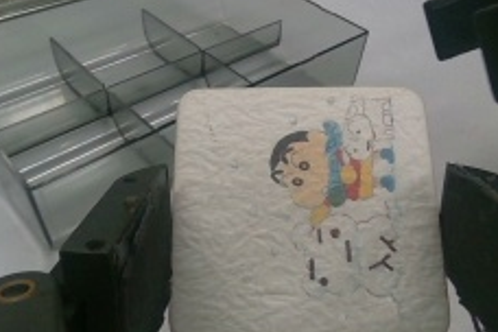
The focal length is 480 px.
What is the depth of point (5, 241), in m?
0.194
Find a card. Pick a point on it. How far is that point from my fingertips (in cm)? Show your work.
Where the fingertips would meet: pixel (300, 200), depth ≈ 11.2 cm
Card: pixel (306, 263), depth ≈ 8.8 cm
Forward = object depth - fingertip depth = 8.8 - 11.2 = -2.4 cm
Right of the fingertips ≈ -0.1 cm
Down from the fingertips ≈ 1.1 cm
Distance = sqrt(forward^2 + right^2 + down^2) = sqrt((-2.4)^2 + (-0.1)^2 + 1.1^2) = 2.6 cm
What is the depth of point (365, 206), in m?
0.091
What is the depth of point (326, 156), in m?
0.094
